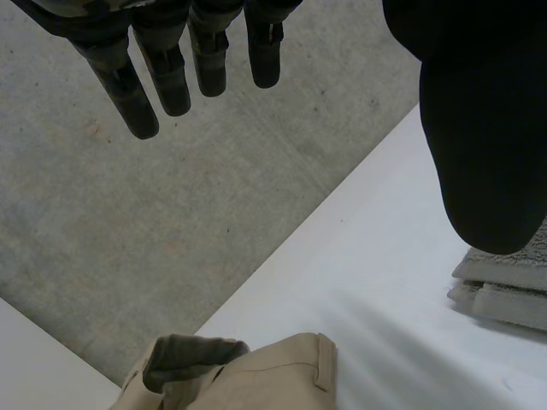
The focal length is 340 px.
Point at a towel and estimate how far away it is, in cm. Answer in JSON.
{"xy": [504, 286], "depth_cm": 21.3}
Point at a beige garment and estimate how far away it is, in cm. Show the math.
Position in the image: (249, 376)
Opposite edges: (133, 371), (337, 371)
Span in the image = 337 - 133 = 204 px
Physical span ~ 17.0 cm
Depth = focal length * physical span / span in the image = 340 * 17.0 / 204 = 28.3 cm
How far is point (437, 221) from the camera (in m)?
0.37
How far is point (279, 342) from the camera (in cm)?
32.7
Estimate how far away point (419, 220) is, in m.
0.40
